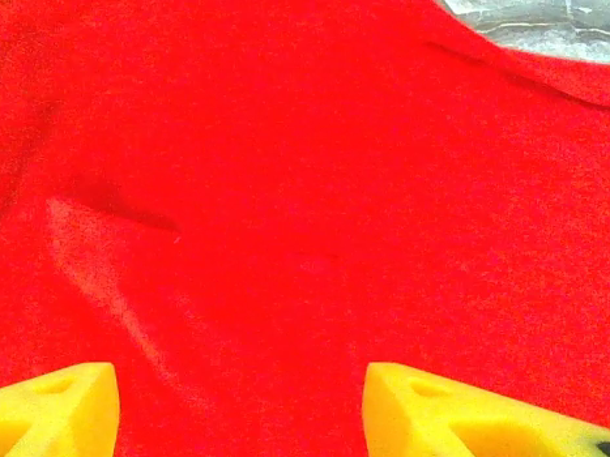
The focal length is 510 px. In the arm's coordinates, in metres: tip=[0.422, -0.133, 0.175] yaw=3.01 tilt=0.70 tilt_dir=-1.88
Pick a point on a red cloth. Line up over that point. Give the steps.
Red cloth: pixel (213, 159)
Where the gripper would land: (192, 353)
Offset right in the picture ≈ 0.009 m
Offset up in the picture ≈ 0.094 m
Picture right, in the arm's axes = (cos(yaw), sin(yaw)) = (cos(3.01), sin(3.01)) = (-0.991, 0.131)
Picture up, in the arm's axes = (-sin(yaw), cos(yaw)) = (-0.131, -0.991)
Move = offset right × picture right + offset up × picture up = 0.009 × (-0.991, 0.131) + 0.094 × (-0.131, -0.991) = (-0.021, -0.092) m
Target = tip + move = (0.422, -0.133) + (-0.021, -0.092) = (0.401, -0.225) m
Distance to move = √((-0.021)² + (-0.092)²) = 0.094 m
Lined up before moving (within 0.02 m)? 0.094 ≥ 0.02, so no
